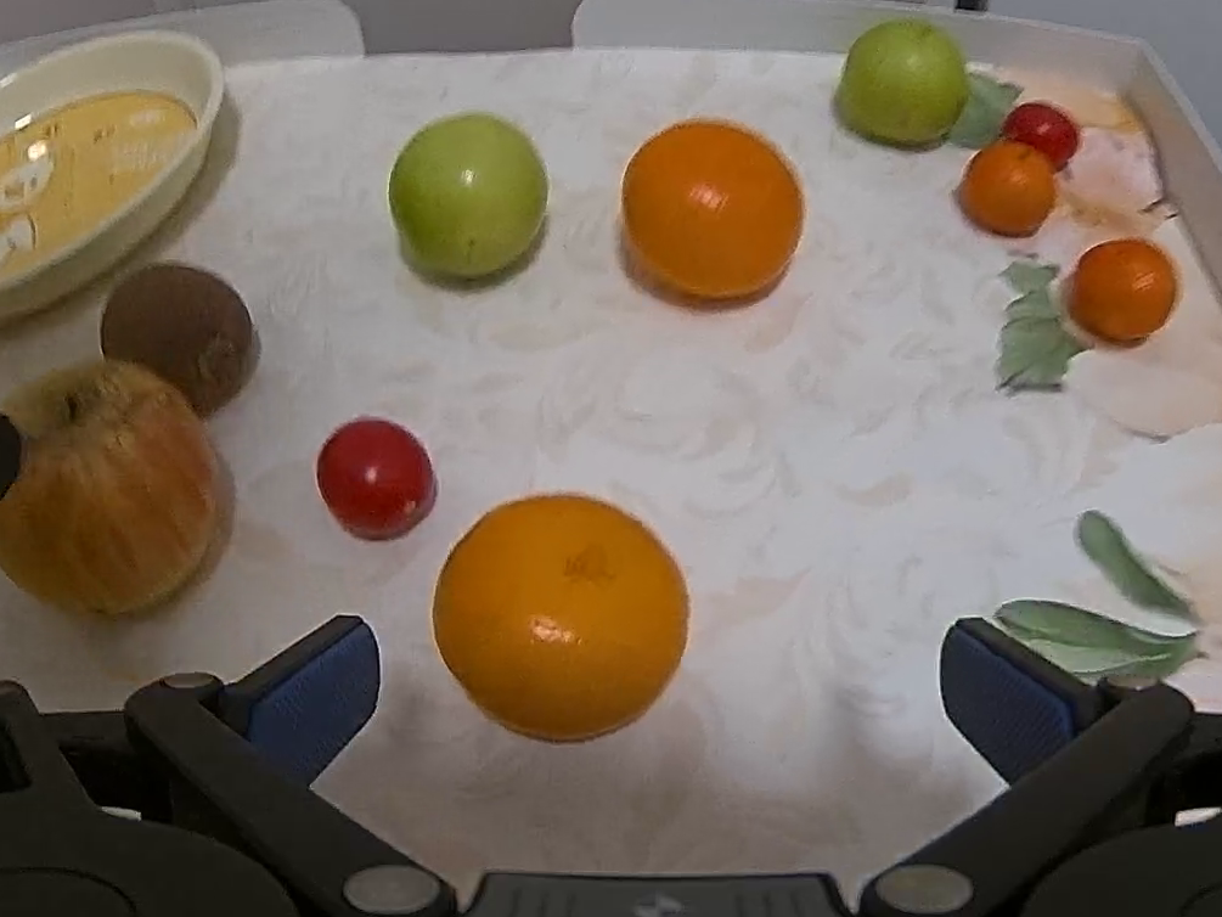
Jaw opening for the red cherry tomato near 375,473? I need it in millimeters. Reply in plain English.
A gripper closing on the red cherry tomato near 375,473 needs an opening of about 34 mm.

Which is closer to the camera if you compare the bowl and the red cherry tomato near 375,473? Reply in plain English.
In this photo, of the bowl and the red cherry tomato near 375,473, the one closer to the camera is the red cherry tomato.

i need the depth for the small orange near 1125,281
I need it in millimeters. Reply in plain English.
From the viewpoint of this photo, the small orange near 1125,281 is 279 mm away.

